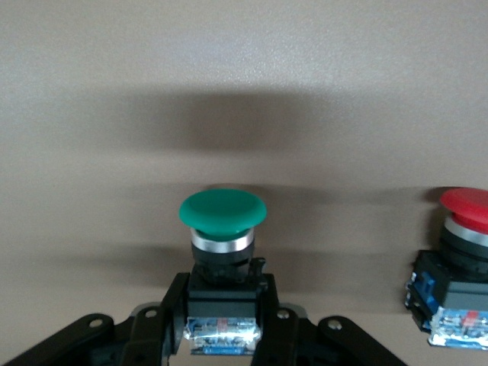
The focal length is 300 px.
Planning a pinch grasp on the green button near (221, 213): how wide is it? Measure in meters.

approx. 0.038 meters

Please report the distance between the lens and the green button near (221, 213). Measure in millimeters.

approx. 127 millimeters

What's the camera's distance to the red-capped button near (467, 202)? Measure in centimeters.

approx. 13.6 centimeters

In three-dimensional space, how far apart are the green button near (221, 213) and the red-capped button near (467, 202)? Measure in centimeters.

approx. 11.4 centimeters

